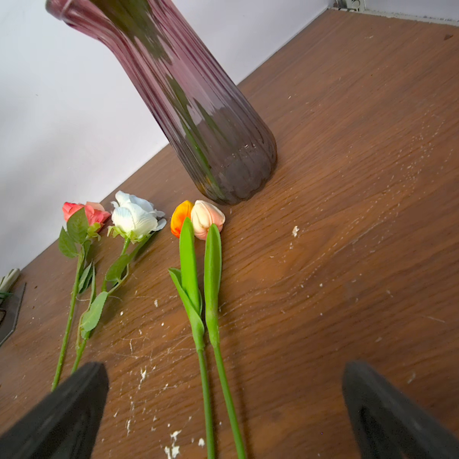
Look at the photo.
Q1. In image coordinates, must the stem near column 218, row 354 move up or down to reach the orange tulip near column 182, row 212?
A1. up

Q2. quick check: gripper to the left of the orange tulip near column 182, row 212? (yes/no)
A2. no

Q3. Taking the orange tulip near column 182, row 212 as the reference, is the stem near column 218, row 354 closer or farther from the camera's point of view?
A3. closer

